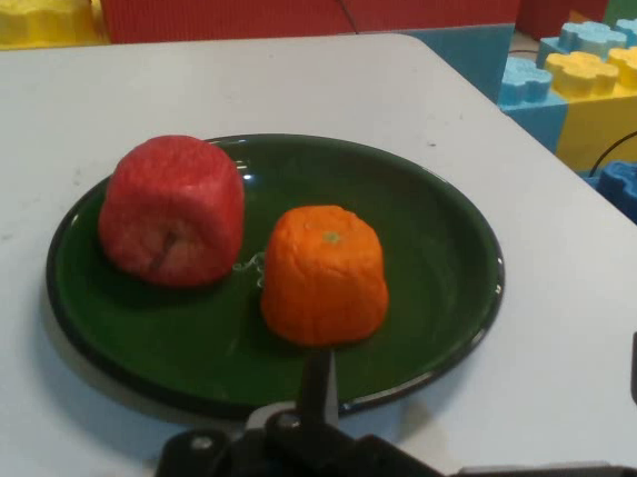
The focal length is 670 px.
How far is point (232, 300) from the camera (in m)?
0.343
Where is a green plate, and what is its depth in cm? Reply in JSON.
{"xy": [196, 350], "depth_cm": 31.3}
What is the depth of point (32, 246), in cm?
36.5
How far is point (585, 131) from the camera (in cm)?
125.1
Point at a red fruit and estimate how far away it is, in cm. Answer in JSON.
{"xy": [171, 215], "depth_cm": 31.3}
